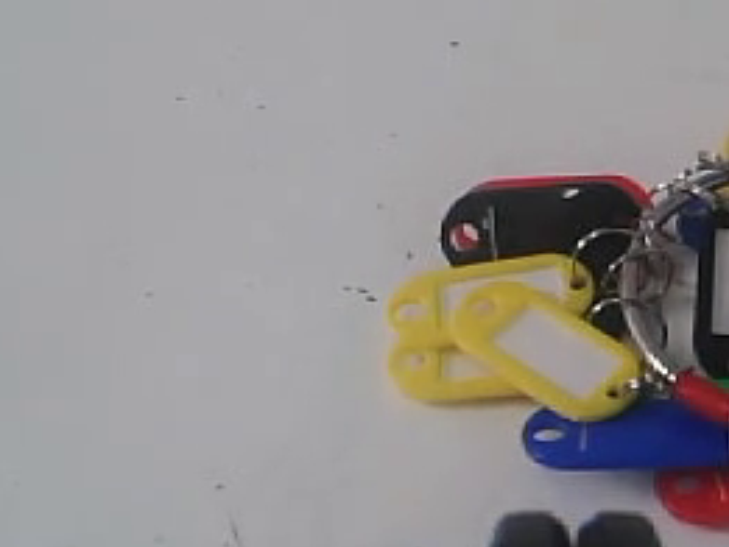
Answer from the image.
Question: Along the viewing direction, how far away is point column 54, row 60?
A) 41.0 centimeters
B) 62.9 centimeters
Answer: A)

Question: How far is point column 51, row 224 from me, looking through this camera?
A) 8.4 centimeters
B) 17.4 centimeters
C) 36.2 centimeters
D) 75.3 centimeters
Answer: C)

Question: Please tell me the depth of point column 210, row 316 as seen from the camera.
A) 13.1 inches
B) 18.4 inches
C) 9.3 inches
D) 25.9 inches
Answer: A)

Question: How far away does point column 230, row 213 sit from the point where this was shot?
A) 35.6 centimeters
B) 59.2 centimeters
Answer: A)

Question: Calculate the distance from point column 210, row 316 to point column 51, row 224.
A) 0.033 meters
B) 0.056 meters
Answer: B)

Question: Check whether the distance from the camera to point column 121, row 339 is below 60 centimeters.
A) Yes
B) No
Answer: A)

